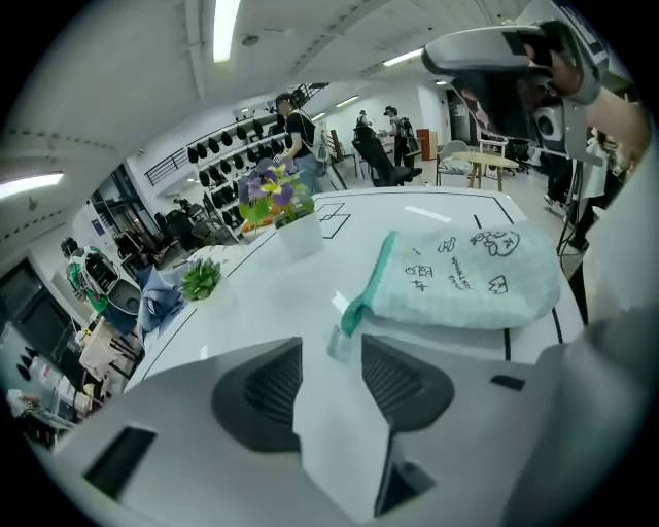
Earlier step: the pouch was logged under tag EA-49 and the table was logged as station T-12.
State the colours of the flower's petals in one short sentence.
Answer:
The petals are purple and yellow.
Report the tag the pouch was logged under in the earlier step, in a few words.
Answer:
Tag EA-49
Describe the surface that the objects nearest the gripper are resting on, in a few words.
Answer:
A white tabletop with black lines
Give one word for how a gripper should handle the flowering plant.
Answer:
Gently
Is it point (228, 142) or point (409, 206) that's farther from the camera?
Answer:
Point (228, 142).
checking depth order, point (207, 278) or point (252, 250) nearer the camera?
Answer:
Point (207, 278).
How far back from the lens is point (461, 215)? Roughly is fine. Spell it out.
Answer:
Two hundred thirty-four millimetres.
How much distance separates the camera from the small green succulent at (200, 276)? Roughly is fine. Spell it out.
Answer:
One hundred seventy-eight millimetres.
